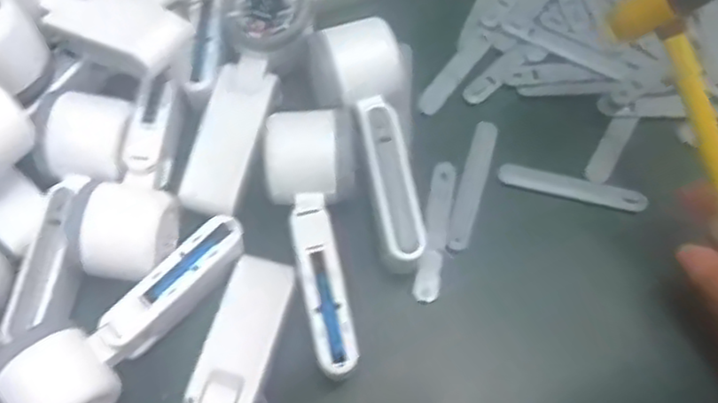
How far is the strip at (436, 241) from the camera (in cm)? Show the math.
Edges: (447, 161), (424, 303)
Real size ~ 9.4 cm
Size in the image = sqrt((447 - 424)**2 + (303 - 161)**2) = 144 px
Focal length ~ 710 px
Depth = focal length * real size / size in the image = 710 * 9.4 / 144 = 46.3 cm
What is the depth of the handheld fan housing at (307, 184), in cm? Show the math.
Edges: (309, 111), (328, 377)
Real size ~ 16.4 cm
Size in the image = sqrt((328 - 309)**2 + (377 - 111)**2) = 267 px
Depth = focal length * real size / size in the image = 710 * 16.4 / 267 = 43.6 cm
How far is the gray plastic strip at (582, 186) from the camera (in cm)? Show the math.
Edges: (497, 172), (647, 204)
Real size ~ 10.1 cm
Size in the image = sqrt((647 - 497)**2 + (204 - 172)**2) = 153 px
Depth = focal length * real size / size in the image = 710 * 10.1 / 153 = 46.9 cm
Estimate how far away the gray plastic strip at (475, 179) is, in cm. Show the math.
Edges: (489, 122), (453, 252)
Real size ~ 9.0 cm
Size in the image = sqrt((489 - 453)**2 + (252 - 122)**2) = 135 px
Depth = focal length * real size / size in the image = 710 * 9.0 / 135 = 47.3 cm
